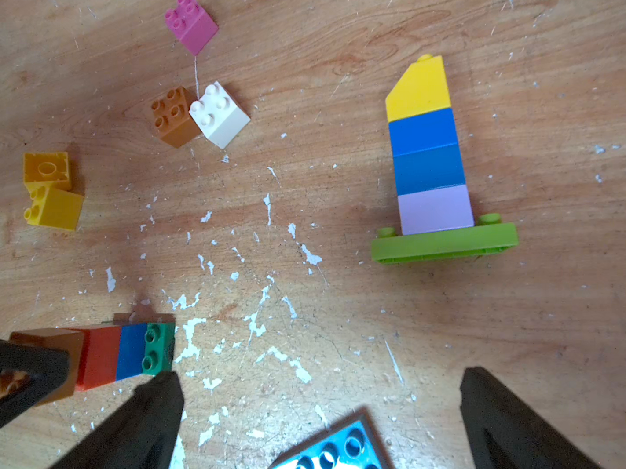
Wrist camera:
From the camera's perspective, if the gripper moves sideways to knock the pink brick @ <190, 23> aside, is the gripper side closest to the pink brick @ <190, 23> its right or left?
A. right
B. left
B

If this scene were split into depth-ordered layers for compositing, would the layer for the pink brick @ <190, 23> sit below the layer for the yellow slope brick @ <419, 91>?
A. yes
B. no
A

